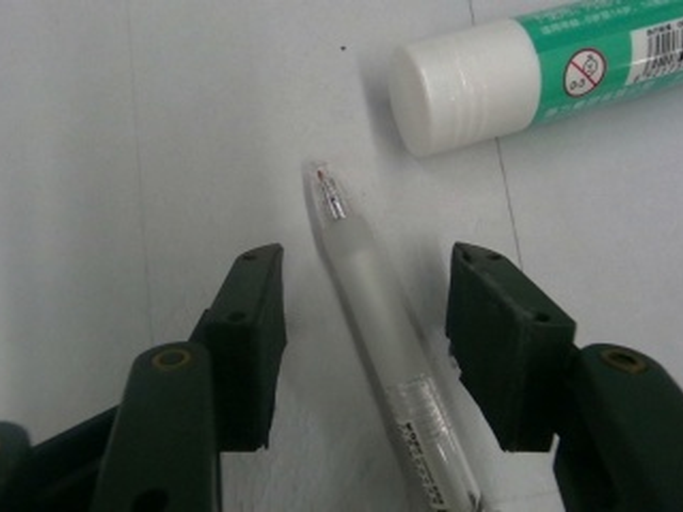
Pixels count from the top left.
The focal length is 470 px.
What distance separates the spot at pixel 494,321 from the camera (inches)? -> It's roughly 3.0 inches from the lens.
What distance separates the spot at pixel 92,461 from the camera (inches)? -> About 2.4 inches from the camera.
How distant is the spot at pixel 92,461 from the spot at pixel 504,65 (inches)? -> It comes to 4.0 inches.
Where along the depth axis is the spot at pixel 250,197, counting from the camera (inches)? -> Its depth is about 4.6 inches.
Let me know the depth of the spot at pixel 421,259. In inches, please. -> Roughly 4.6 inches from the viewpoint.
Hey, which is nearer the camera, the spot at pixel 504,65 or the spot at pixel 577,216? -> The spot at pixel 504,65 sits closer.
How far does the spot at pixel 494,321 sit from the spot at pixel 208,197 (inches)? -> Estimated: 2.9 inches.
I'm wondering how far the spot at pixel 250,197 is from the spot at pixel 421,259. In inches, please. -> Roughly 1.8 inches.
